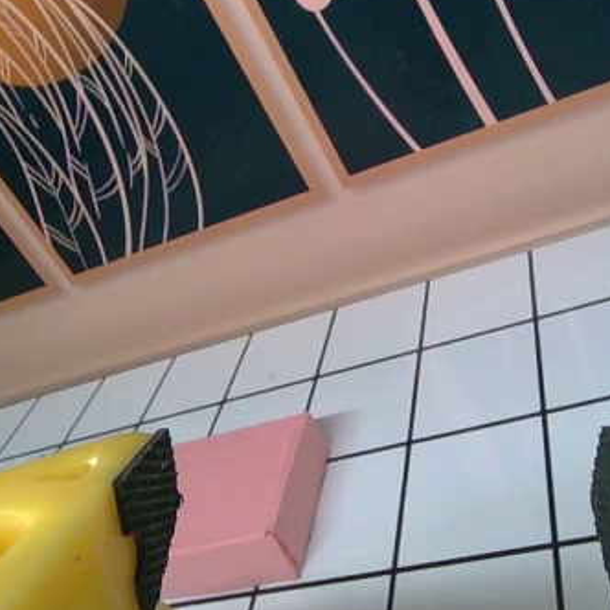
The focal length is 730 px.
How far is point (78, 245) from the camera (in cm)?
78.9
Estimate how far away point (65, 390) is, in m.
0.842
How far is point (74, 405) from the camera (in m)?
0.799
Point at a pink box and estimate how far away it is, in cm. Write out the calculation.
Position in the image: (250, 482)
Edge pixels: (239, 588), (253, 427)
Span in pixels = √((253 - 239)² + (588 - 427)²) = 162 px
Actual span ≈ 10.8 cm
Distance from the camera = focal length × actual span / span in pixels = 730 × 10.8 / 162 = 48.7 cm
